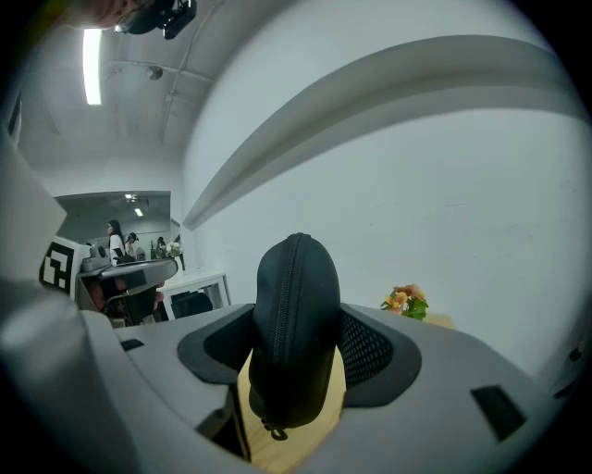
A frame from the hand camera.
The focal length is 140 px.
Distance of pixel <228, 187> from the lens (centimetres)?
100.5 centimeters
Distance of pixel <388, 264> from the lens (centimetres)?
38.3 centimeters
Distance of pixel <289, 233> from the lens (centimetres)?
63.9 centimeters
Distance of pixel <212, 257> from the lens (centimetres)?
147.3 centimeters
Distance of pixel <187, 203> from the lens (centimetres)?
155.6 centimeters
